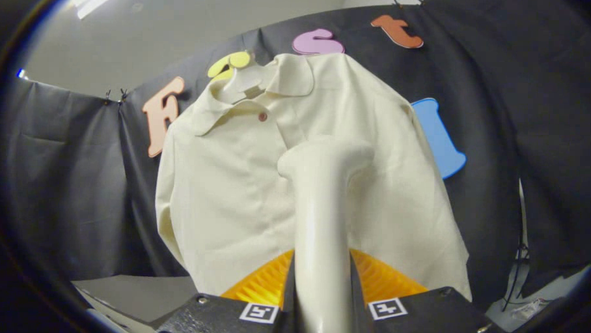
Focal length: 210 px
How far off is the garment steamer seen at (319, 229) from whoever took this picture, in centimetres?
12.7
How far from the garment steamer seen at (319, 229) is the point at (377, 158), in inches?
7.4
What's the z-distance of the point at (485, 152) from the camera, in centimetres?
48.6
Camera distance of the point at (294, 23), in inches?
30.7
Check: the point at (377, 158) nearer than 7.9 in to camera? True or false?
false
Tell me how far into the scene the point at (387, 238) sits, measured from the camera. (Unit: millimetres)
241
